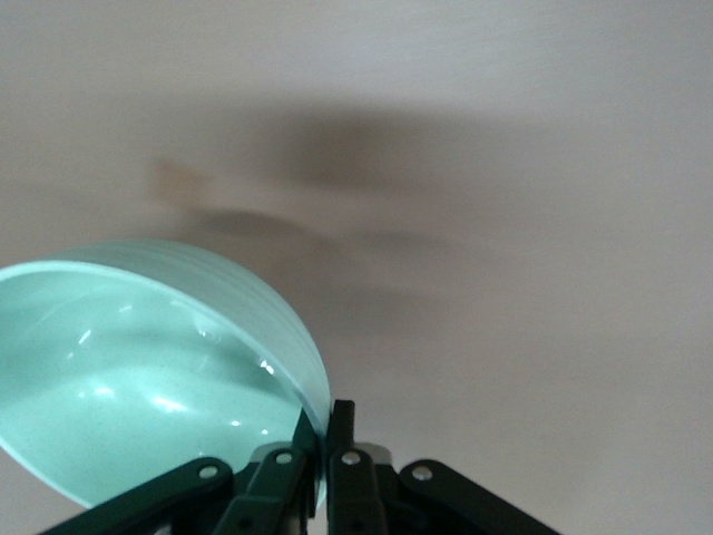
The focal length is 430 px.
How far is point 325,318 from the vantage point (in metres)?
0.247

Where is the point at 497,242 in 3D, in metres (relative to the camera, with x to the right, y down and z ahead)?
(0.071, -0.014, 0.222)

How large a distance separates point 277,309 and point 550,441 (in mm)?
219

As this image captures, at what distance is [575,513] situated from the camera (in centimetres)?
30.0

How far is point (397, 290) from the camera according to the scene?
0.777ft

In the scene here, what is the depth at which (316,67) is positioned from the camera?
0.193m

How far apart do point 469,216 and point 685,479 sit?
23.6cm

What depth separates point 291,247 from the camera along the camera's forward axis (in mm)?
230

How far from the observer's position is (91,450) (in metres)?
0.172

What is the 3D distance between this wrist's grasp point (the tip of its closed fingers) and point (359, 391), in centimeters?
10.6

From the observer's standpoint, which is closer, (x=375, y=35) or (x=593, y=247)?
(x=375, y=35)

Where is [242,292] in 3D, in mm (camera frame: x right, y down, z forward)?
(-37, 7, 137)

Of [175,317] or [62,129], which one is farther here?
[62,129]

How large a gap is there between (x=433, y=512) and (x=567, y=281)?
166 millimetres

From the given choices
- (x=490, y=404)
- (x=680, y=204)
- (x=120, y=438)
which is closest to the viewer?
(x=120, y=438)

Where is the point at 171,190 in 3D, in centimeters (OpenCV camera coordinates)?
(-9.7, -4.1, 22.2)

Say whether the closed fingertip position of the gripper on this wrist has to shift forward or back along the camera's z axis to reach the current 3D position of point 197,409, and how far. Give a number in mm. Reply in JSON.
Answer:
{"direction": "forward", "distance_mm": 30}

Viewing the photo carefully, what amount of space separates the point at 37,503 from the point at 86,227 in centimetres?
24.2

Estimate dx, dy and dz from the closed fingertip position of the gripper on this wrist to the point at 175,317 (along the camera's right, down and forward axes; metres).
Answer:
(-0.068, -0.039, 0.020)

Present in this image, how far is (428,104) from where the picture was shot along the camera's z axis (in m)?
0.197

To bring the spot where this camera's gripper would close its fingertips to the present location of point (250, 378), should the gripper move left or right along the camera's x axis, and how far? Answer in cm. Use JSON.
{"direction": "left", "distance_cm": 3.8}

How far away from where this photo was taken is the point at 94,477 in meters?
0.170

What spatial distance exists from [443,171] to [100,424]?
188mm

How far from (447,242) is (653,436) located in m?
0.187

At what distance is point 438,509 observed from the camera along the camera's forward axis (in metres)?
0.098

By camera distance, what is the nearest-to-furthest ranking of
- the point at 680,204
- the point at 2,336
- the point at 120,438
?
the point at 2,336
the point at 120,438
the point at 680,204
